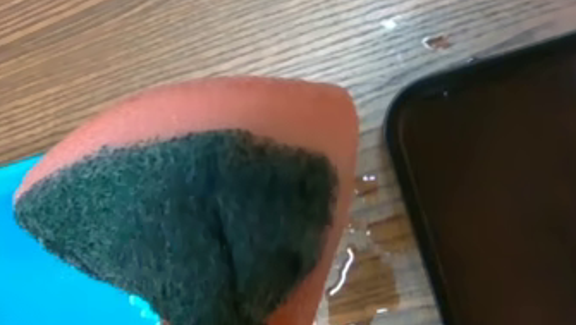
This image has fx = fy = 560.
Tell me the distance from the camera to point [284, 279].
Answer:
87 mm
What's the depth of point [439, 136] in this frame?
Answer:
304 mm
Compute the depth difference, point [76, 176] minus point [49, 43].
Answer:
-247 mm
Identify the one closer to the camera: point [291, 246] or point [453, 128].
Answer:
point [291, 246]
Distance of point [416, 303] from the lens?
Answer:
313 mm
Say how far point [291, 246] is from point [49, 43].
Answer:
302 mm
